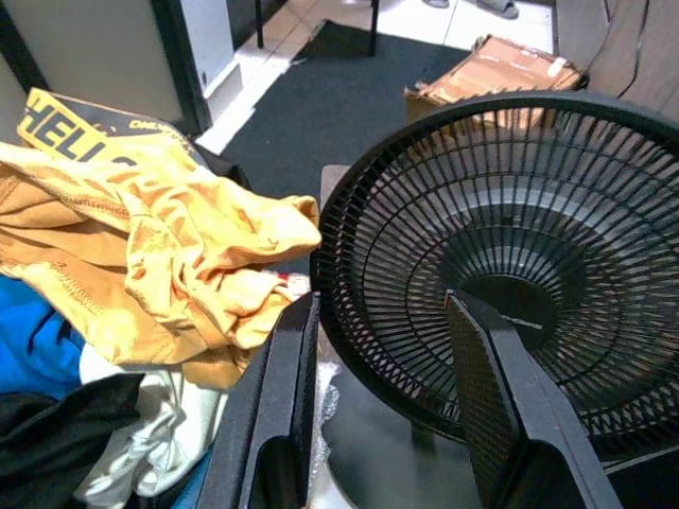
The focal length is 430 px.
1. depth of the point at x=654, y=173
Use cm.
25.9
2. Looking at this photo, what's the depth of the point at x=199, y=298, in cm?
19.7
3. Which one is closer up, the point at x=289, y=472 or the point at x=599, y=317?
point at x=289, y=472
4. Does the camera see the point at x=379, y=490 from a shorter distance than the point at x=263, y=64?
yes
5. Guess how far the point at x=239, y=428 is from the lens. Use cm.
7.0
